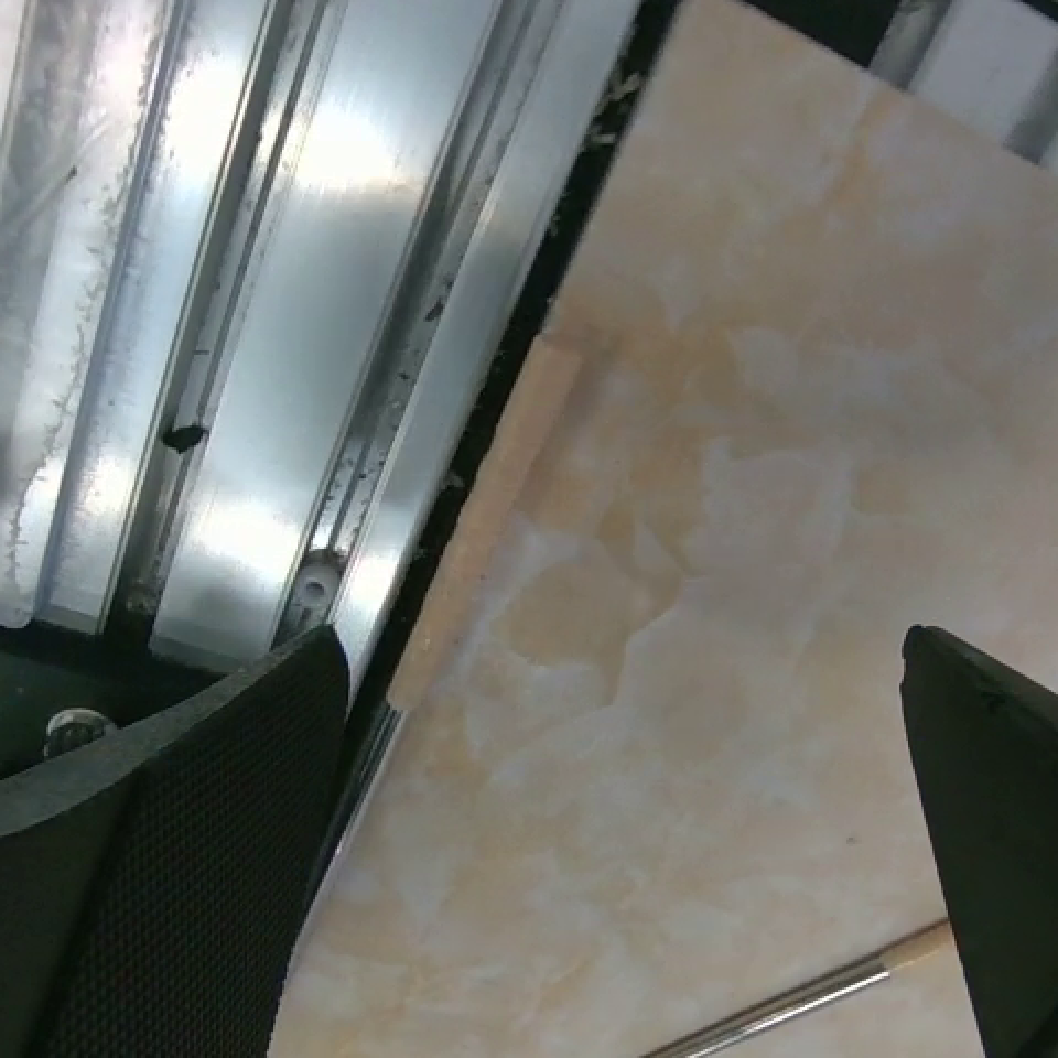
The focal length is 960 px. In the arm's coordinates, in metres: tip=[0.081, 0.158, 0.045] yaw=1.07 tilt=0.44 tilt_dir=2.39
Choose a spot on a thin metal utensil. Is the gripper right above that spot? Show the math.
Thin metal utensil: at (909, 948)
Spot straight below the gripper: (601, 548)
Offset right in the picture ≈ 0.077 m
Offset up in the picture ≈ -0.115 m
Picture right, in the arm's axes = (cos(yaw), sin(yaw)) = (cos(1.07), sin(1.07)) = (0.480, 0.877)
Picture up, in the arm's axes = (-sin(yaw), cos(yaw)) = (-0.877, 0.480)
Move = offset right × picture right + offset up × picture up = 0.077 × (0.480, 0.877) + (-0.115) × (-0.877, 0.480) = (0.138, 0.012) m
New position = tip + move = (0.081, 0.158) + (0.138, 0.012) = (0.219, 0.170) m
Length of the move = √(0.138² + 0.012²) = 0.139 m
Lined up (within 0.02 m)? 0.139 ≥ 0.02, so no
